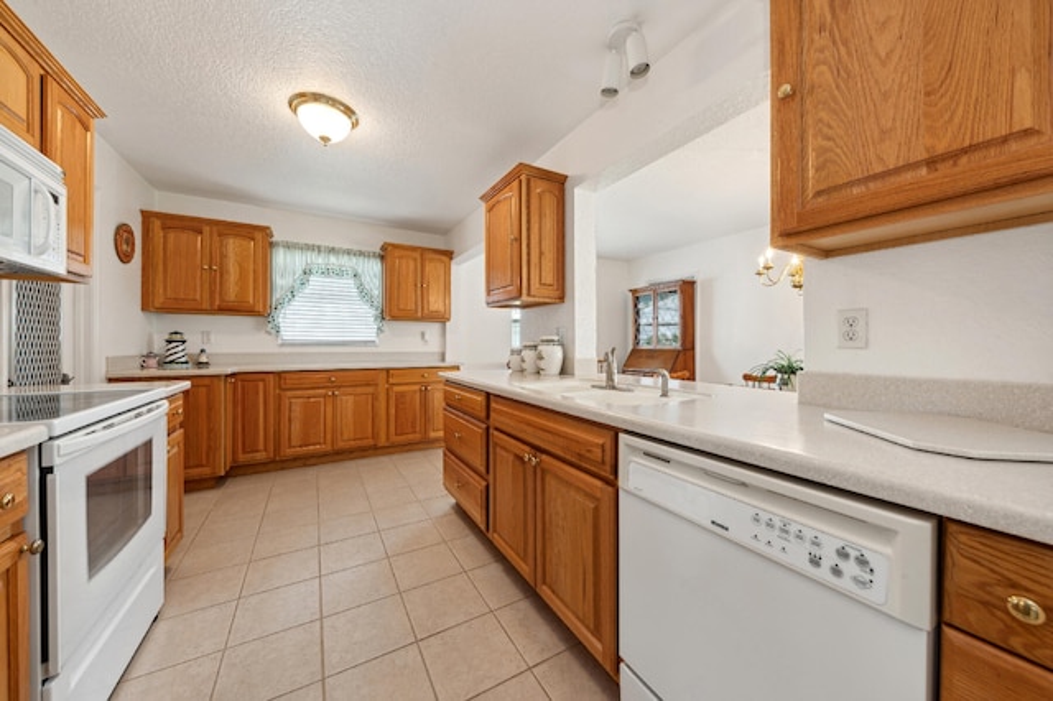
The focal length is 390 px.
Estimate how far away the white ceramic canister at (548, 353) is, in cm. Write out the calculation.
Edges: (549, 335), (551, 376)
Actual span ~ 25.7 cm
Span in the image = sqrt((551 - 549)**2 + (376 - 335)**2) = 41 px
Distance = focal length * actual span / span in the image = 390 * 25.7 / 41 = 244.5 cm
